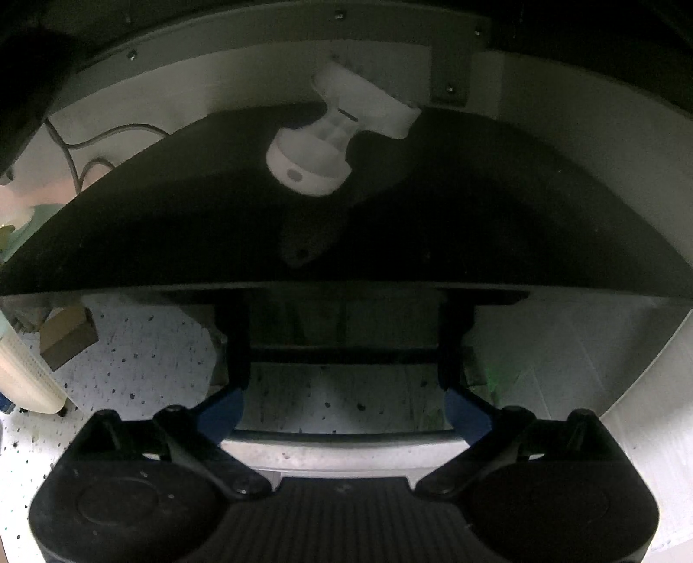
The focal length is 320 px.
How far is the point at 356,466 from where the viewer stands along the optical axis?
0.14m

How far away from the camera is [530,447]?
7.5 cm

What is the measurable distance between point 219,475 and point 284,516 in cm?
1.8

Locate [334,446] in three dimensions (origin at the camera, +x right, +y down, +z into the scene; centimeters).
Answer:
(-0.5, 5.8, 13.6)

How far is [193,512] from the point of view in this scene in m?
0.04

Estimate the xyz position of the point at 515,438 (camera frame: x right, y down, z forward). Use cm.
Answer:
(4.3, 3.1, 6.9)

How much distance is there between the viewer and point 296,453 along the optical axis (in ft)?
0.45

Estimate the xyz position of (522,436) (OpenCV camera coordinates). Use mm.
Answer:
(46, 31, 71)

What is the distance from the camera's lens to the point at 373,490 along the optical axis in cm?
5.4

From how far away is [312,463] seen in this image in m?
0.14

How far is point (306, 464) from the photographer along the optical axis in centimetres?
13.8

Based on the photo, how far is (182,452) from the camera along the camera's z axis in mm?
64

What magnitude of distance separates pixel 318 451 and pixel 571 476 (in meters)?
0.11

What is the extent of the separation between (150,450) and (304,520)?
56mm

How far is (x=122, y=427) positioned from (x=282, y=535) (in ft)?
0.20

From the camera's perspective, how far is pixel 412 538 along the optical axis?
4.2 cm
